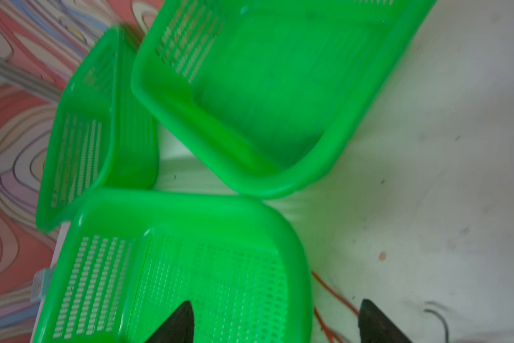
Question for the scene: gripper goes 11 centimetres ahead in its facing direction — is the green basket at 120,149 still beyond it? True or false? Answer: True
How big is the sideways gap from the hand to the green basket at 120,149, and which way (centimetres)? Answer: Left 22.6 centimetres
The green perforated plastic tray at 260,78 within 60 centimetres of the fingers' ends? True or false? Answer: True
